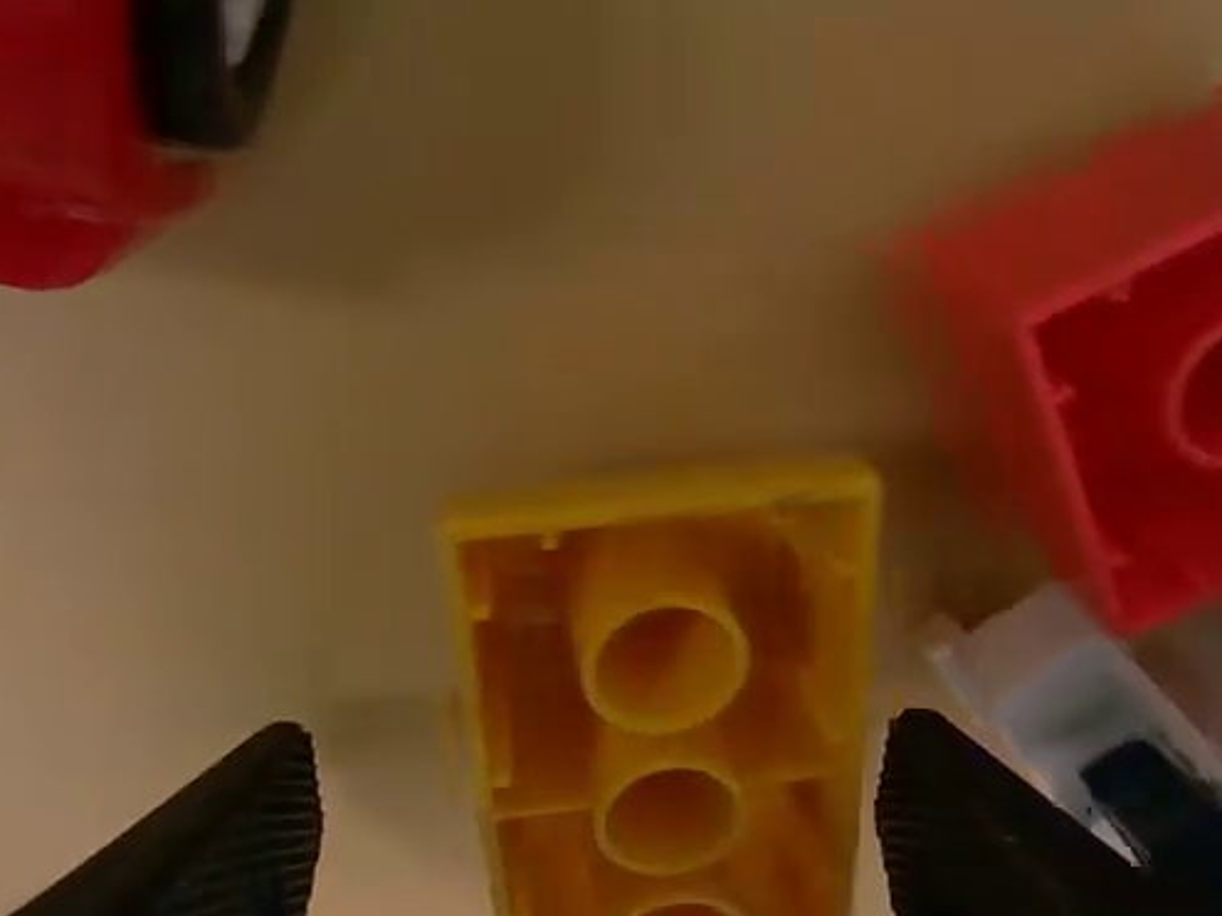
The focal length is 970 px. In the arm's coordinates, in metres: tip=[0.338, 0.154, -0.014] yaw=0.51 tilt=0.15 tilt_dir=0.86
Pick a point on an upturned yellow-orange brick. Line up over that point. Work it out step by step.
Upturned yellow-orange brick: at (670, 828)
Where the gripper would land: (603, 771)
Offset right in the picture ≈ 0.004 m
Offset up in the picture ≈ 0.003 m
Picture right, in the arm's axes = (cos(yaw), sin(yaw)) = (cos(0.51), sin(0.51)) = (0.873, 0.488)
Picture up, in the arm's axes = (-sin(yaw), cos(yaw)) = (-0.488, 0.873)
Move = offset right × picture right + offset up × picture up = 0.004 × (0.873, 0.488) + 0.003 × (-0.488, 0.873) = (0.002, 0.005) m
Target = tip + move = (0.338, 0.154) + (0.002, 0.005) = (0.340, 0.159) m
Distance to move = √(0.002² + 0.005²) = 0.005 m
Lined up to begin with (within 0.02 m)? 0.005 < 0.02, so yes
